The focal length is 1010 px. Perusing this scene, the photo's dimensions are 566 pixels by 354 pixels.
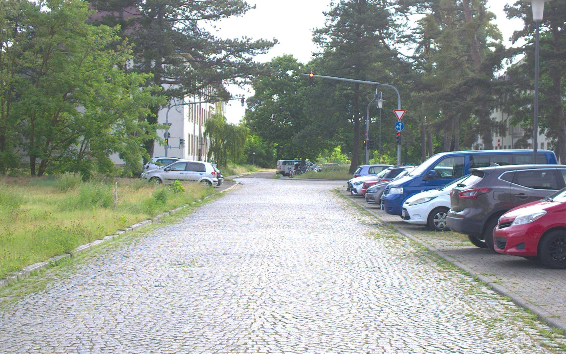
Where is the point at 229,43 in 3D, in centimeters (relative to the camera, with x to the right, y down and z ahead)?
(-374, -943, 7378)

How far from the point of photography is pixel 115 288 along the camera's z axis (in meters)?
12.4

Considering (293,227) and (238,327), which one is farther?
(293,227)

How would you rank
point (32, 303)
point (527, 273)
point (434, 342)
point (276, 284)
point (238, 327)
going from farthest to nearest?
point (527, 273) > point (276, 284) > point (32, 303) > point (238, 327) > point (434, 342)

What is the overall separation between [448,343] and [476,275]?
6.29 metres

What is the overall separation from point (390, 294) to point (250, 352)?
442 cm

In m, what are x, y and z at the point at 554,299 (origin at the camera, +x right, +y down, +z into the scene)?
(3.36, 1.53, 12.41)

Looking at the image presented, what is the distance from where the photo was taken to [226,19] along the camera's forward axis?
70.9 meters

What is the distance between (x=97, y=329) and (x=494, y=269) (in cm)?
828

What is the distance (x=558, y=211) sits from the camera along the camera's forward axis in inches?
600

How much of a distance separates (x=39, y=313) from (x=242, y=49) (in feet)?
202

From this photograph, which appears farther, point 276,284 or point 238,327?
point 276,284

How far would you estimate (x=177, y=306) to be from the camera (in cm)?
1084

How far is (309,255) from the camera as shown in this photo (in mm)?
16790

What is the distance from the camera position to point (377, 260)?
54.4 ft

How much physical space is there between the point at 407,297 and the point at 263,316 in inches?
96.5

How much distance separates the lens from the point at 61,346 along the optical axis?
28.2 feet

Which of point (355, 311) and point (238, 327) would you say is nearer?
point (238, 327)

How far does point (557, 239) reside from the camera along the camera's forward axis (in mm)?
15159

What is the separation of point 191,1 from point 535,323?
63670 mm

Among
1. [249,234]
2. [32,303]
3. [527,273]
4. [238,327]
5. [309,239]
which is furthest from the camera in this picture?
[249,234]

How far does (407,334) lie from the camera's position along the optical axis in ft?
30.4

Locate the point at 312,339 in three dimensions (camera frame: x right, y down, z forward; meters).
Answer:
(0.27, 1.45, 8.89)
